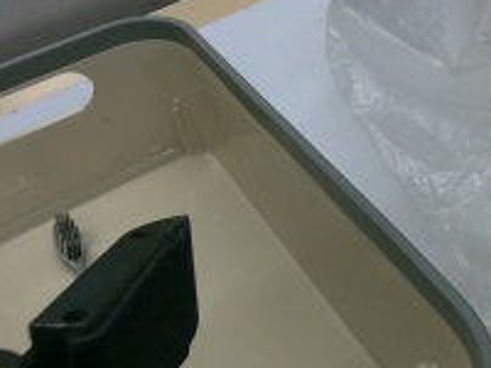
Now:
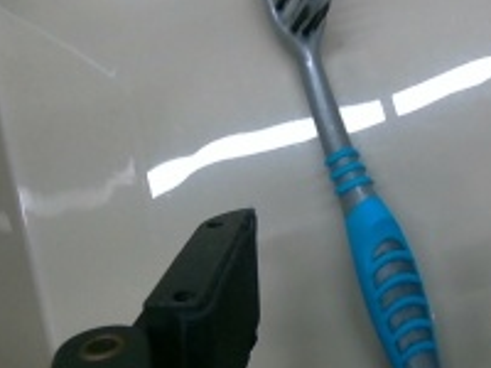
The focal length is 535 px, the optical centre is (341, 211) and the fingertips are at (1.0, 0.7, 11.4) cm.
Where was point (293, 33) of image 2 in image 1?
[69, 259]
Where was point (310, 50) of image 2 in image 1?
[75, 259]
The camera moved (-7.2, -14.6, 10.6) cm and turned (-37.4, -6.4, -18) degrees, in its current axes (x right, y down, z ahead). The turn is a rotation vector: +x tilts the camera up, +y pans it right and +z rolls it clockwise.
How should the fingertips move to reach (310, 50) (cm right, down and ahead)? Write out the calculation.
Match in image 1: (75, 259)
Lens distortion: small
Corrected for the turn = (75, 259) rotated by (37.4, 6.4, 18) degrees = (156, -213)
Shift in y = -213 - 50 = -263 px
Pixels from centre = -213 - 211 = -424 px
Depth = (focal length * move down - pixels from centre * move ahead) / shift = (535 * (-14.6) - (-424) * 10.6) / (-263) = (-7811 - (-4494.4)) / (-263) = -3316.6 / (-263) = 12.6 cm
Right of the camera = (x - centre x) * depth / focal length = (310 - 341) * 12.6 / 535 = -0.7 cm
Down from the camera = (y - centre y) * depth / focal length = (50 - 211) * 12.6 / 535 = -3.8 cm
Offset = (right, down, depth) - fingertips = (-0.7, -3.8, 12.6) - (1.0, 0.7, 11.4) = (-1.7, -4.5, 1.2) cm
Would closing now pinch that exact spot? no
